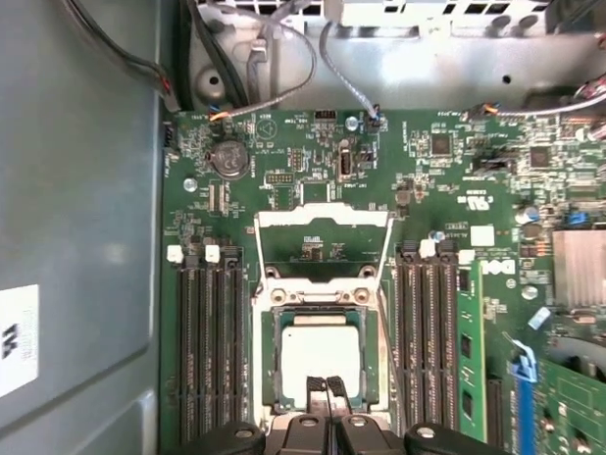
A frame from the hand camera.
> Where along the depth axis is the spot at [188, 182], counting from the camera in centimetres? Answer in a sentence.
The depth of the spot at [188, 182] is 22.5 centimeters.
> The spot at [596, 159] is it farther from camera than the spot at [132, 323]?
yes
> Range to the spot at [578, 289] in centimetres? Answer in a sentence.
From the viewpoint of this photo, the spot at [578, 289] is 21.0 centimeters away.
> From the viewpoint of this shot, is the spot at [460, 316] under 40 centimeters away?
yes
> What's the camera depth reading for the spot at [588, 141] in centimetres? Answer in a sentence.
The distance from the camera to the spot at [588, 141] comes out to 22.7 centimeters.
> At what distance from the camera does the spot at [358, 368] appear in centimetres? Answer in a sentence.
The estimated depth of the spot at [358, 368] from the camera is 21.0 centimeters.
